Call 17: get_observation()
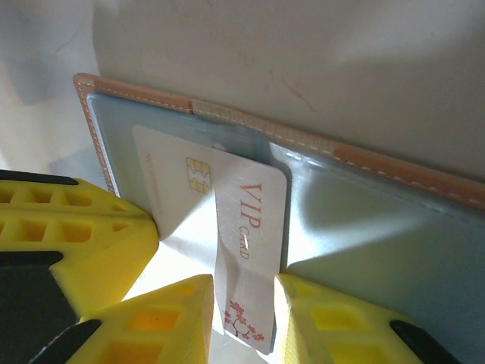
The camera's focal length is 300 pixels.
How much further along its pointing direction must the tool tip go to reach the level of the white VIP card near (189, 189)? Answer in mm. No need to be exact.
approx. 16 mm
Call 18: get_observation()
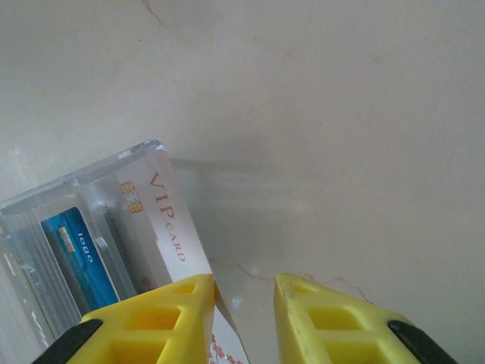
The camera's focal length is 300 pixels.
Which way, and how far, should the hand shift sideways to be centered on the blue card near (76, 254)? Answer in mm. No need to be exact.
left by 64 mm
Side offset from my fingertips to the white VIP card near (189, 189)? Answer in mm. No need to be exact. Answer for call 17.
left by 18 mm
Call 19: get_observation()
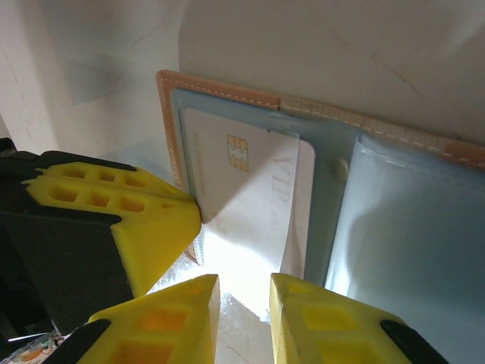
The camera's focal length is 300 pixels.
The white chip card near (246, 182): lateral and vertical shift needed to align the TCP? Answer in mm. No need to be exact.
right by 0 mm, up by 25 mm
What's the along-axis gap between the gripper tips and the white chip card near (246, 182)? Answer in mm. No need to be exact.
approx. 25 mm
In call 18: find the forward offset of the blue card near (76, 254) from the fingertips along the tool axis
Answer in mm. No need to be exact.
approx. 19 mm
